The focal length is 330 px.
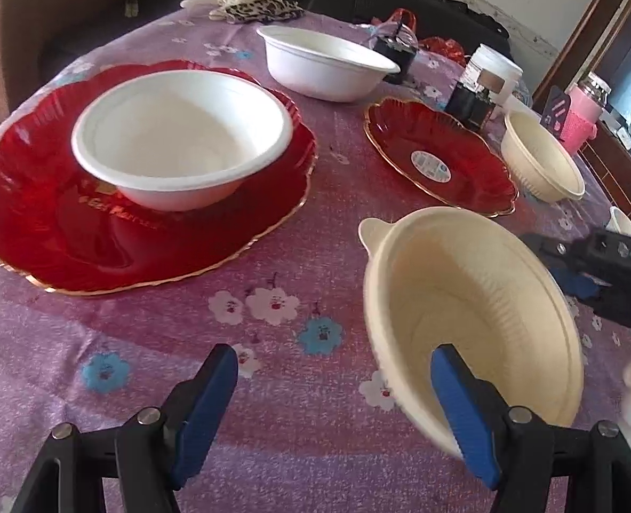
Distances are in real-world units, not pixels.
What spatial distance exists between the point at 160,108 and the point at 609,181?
1348 millimetres

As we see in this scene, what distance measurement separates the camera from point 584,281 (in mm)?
187

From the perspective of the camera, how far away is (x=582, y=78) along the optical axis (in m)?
0.971

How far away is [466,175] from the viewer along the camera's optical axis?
0.303 metres

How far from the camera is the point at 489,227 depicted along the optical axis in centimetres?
18.1

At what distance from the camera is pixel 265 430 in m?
0.126

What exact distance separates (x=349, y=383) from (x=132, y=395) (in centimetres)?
10.2

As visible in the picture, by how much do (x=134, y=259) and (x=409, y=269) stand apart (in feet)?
0.488

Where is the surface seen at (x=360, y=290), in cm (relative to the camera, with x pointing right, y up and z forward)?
(2.6, -1.9, 18.5)

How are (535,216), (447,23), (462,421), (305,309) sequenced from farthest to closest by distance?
1. (447,23)
2. (535,216)
3. (305,309)
4. (462,421)

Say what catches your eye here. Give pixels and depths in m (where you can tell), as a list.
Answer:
- smaller red scalloped plate [438,157]: 0.305 m
- purple flowered cloth [283,434]: 0.127 m
- white foam bowl [182,141]: 0.202 m
- large red gold-rimmed glass plate [70,226]

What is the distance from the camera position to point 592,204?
15.72 inches

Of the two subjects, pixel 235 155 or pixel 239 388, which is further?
pixel 235 155

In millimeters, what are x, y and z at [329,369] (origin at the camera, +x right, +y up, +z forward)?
(6, -55, 153)

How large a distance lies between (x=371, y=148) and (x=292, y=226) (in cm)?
12.5

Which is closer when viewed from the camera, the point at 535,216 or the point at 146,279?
the point at 146,279

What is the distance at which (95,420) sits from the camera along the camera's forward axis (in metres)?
0.103

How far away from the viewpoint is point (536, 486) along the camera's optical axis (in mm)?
42
